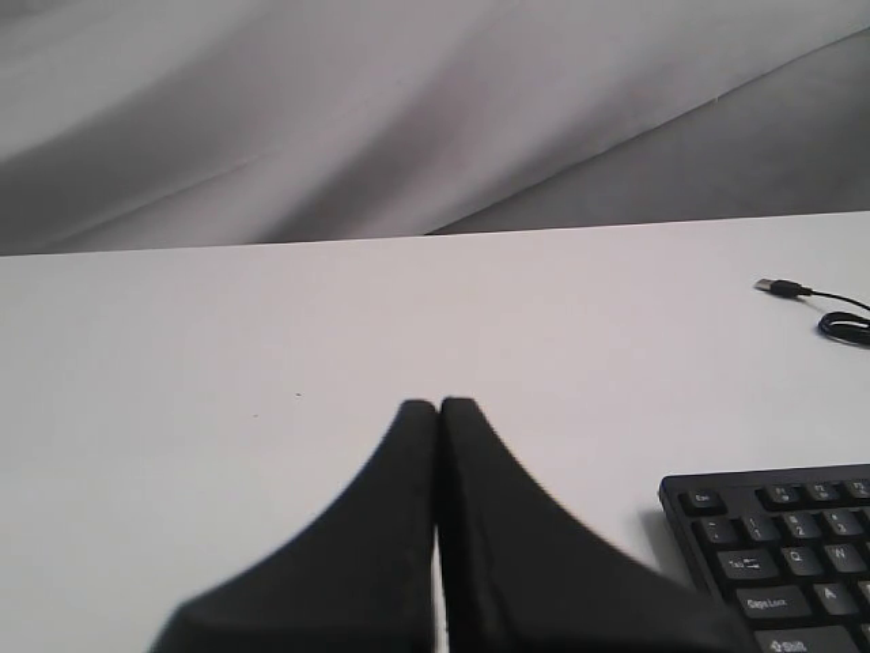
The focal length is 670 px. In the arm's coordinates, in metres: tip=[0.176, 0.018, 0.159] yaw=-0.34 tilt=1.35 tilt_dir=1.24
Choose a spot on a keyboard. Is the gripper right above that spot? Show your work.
Keyboard: at (775, 543)
Where the gripper would land: below the image
Offset right in the image ≈ 0.142 m
Offset up in the image ≈ 0.106 m
Image right, in the arm's axes = (cos(yaw), sin(yaw)) = (cos(-0.34), sin(-0.34)) = (0.943, -0.333)
Image up, in the arm's axes = (-sin(yaw), cos(yaw)) = (0.333, 0.943)
Move = offset right * image right + offset up * image up = 0.142 * (0.943, -0.333) + 0.106 * (0.333, 0.943) = (0.169, 0.053) m
Goal = tip + move = (0.176, 0.018) + (0.169, 0.053) = (0.345, 0.071) m
Distance to move = sqrt(0.169^2 + 0.053^2) = 0.177 m
Lined up (within 0.02 m)? 0.177 >= 0.02, so no
